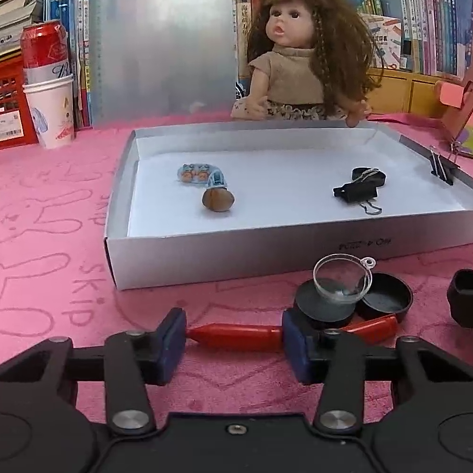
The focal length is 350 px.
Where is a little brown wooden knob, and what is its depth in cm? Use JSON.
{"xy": [218, 198], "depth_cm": 26.8}
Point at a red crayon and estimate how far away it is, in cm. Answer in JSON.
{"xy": [238, 336], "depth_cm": 15.4}
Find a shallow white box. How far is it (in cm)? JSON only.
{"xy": [284, 259], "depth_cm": 20.3}
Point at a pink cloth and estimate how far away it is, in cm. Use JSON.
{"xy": [2, 227], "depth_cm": 25.8}
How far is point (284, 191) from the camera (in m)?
0.305
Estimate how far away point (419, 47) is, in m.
0.528
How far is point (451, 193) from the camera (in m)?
0.298
